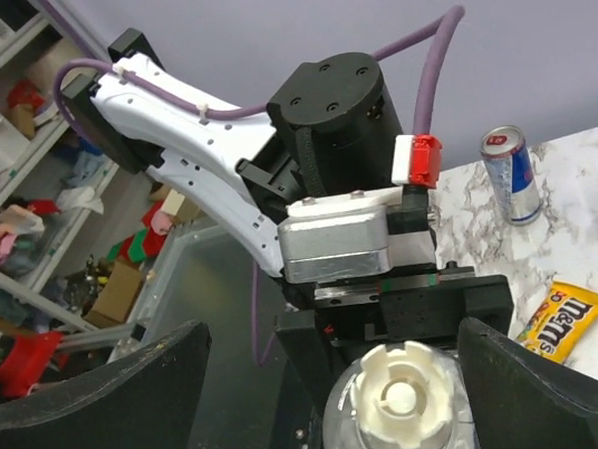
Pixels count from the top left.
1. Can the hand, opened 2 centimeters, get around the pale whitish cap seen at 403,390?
No.
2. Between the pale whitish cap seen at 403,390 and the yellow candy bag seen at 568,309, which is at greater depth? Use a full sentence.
From the camera's viewpoint, the farther of the pale whitish cap seen at 403,390 and the yellow candy bag seen at 568,309 is the yellow candy bag.
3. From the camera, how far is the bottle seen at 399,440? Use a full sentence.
The bottle seen at 399,440 sits 12.4 centimeters from the camera.
